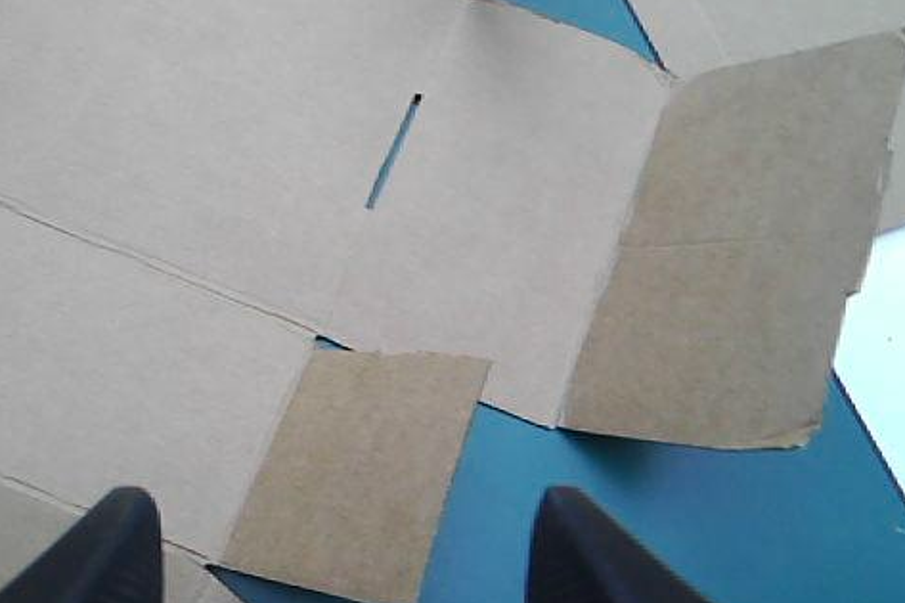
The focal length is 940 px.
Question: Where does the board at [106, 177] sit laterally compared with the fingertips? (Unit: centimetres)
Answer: 9.7 centimetres to the left or so.

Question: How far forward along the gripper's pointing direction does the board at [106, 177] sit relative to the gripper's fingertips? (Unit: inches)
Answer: I'd say 11.4 inches.

